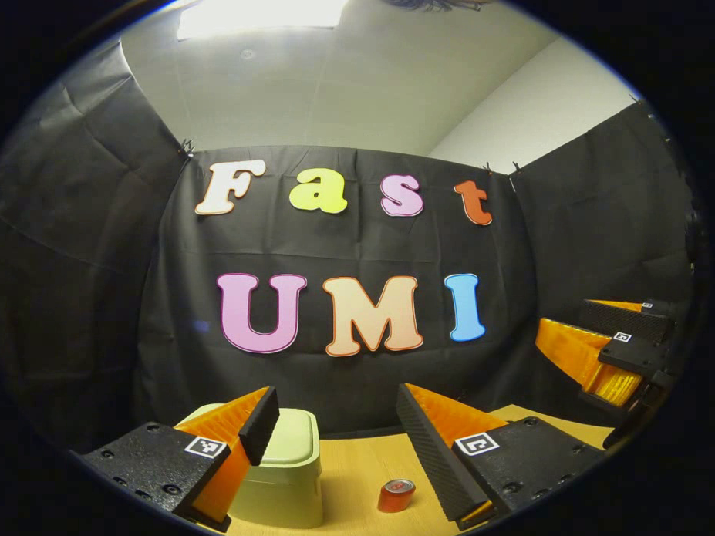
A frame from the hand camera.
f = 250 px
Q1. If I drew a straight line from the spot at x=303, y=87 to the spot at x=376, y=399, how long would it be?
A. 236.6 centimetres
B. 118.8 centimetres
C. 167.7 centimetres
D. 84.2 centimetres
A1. A

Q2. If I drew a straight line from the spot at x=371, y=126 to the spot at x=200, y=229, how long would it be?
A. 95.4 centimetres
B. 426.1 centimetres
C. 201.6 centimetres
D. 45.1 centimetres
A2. C

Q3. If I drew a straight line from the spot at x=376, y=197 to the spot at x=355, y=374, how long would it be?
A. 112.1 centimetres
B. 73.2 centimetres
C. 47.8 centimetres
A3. B

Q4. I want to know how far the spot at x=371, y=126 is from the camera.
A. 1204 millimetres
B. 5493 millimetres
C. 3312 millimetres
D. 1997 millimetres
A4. D

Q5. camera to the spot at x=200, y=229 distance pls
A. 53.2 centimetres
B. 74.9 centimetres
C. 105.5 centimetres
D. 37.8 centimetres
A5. B

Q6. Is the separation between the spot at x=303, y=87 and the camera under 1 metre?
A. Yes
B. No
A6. B

